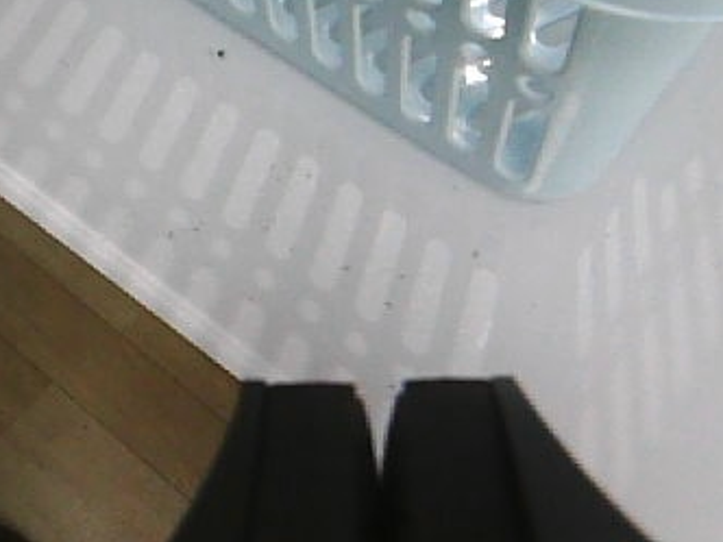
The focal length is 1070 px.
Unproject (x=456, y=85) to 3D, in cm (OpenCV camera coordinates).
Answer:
(3.0, -5.8, 33.1)

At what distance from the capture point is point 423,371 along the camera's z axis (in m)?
0.37

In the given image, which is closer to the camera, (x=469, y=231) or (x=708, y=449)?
(x=708, y=449)

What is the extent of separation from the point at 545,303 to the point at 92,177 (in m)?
0.17

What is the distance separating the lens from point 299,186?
391mm

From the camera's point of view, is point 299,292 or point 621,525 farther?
point 299,292

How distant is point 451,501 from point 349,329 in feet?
0.91

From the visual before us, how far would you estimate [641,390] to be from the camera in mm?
368

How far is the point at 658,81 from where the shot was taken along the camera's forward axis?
296 millimetres

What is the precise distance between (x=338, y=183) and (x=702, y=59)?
154mm

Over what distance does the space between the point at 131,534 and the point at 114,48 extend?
0.82m

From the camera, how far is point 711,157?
0.40 meters

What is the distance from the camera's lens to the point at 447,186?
0.39 m

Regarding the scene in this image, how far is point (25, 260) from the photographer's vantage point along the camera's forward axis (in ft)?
4.04

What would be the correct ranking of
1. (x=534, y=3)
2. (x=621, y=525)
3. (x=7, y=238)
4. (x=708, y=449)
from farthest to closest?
(x=7, y=238) > (x=708, y=449) > (x=534, y=3) > (x=621, y=525)

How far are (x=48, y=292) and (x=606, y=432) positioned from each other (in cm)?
96.1

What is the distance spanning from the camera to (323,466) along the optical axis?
98 millimetres

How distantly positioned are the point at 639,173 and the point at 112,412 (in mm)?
880

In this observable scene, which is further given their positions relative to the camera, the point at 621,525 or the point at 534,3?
the point at 534,3

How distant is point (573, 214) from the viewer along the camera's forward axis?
39.1 cm

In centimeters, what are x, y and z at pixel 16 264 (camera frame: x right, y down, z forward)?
(-39.3, -0.8, 122.9)

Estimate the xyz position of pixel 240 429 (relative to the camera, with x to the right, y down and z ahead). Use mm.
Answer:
(-12, 15, 105)

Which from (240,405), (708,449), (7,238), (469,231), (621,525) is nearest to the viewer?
(621,525)
